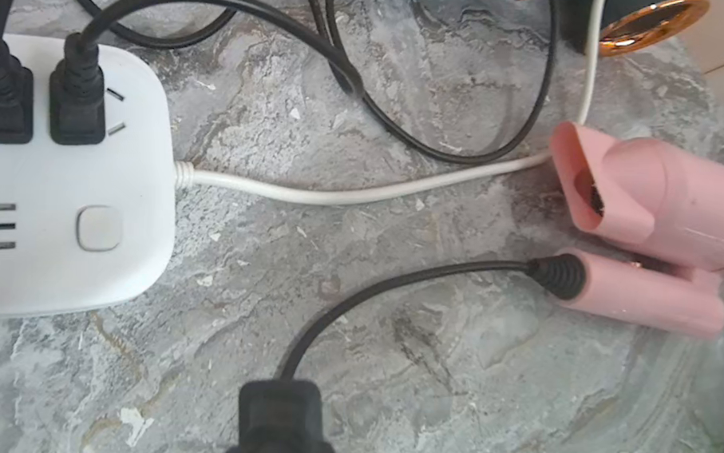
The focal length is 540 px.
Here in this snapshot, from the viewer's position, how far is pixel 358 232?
280 millimetres

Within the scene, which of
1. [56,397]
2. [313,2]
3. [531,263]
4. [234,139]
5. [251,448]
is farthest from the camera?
[531,263]

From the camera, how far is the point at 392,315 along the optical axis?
28.2cm

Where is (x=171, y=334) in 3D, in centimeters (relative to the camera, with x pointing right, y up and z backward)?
(-8.1, -4.2, -22.0)

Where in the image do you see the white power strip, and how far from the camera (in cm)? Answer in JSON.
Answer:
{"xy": [23, 270], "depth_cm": 16.8}

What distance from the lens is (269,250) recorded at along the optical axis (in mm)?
250

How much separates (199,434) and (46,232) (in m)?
0.099

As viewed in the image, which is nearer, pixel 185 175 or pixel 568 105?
pixel 185 175

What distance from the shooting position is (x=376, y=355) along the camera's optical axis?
273 millimetres

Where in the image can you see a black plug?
(275, 412)

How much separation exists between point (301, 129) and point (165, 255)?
10.3 cm

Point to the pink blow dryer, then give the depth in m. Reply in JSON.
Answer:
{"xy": [688, 205], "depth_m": 0.332}

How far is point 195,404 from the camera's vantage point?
0.727ft

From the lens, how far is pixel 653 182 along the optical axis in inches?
12.81

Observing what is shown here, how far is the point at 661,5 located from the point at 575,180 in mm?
124

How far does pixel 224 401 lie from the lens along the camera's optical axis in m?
0.228

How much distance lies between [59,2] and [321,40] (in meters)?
0.124

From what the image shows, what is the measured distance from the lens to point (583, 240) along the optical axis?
370 millimetres

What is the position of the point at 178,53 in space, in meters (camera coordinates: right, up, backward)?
(-0.089, 0.077, -0.240)

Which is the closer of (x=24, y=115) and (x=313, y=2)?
(x=24, y=115)
